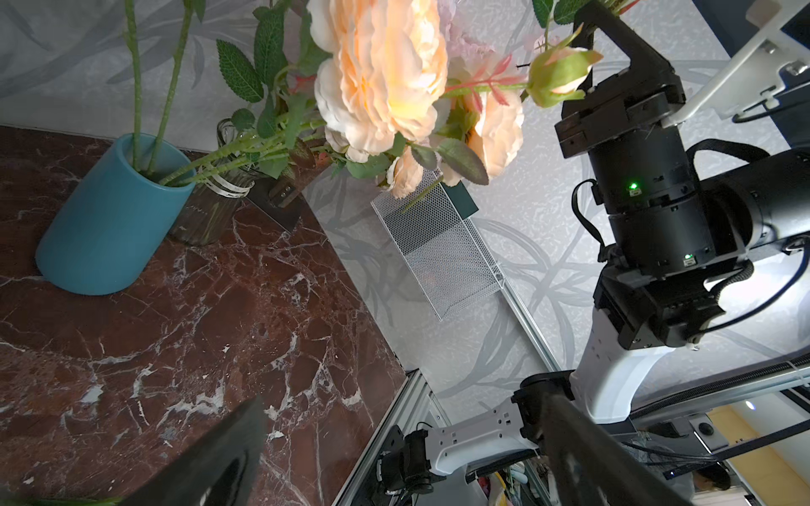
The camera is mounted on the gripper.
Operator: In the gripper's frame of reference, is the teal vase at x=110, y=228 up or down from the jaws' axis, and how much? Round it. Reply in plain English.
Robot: You'd move 0.03 meters down.
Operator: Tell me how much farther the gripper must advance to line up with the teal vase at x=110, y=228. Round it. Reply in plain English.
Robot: Roughly 0.22 meters.
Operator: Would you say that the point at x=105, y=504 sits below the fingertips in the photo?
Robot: Yes.
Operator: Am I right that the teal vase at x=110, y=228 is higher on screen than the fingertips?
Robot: Yes.
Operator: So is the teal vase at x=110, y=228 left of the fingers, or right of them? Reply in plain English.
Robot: The teal vase at x=110, y=228? left.
